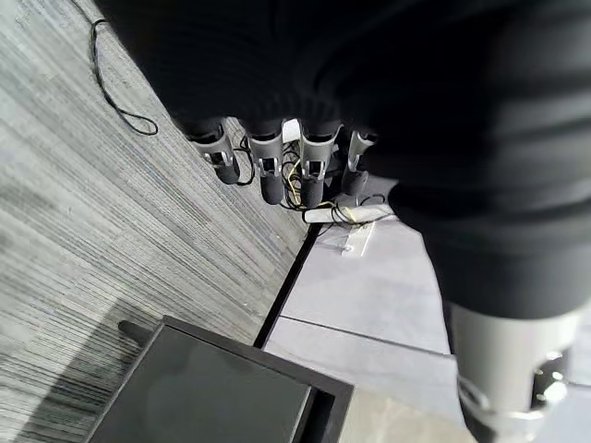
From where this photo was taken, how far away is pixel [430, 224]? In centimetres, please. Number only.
6.3
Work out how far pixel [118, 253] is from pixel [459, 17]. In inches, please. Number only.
30.8
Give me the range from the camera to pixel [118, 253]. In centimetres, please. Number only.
67.6
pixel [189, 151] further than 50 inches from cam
no
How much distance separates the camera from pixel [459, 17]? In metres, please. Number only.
0.038
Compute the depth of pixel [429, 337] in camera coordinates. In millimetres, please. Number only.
697
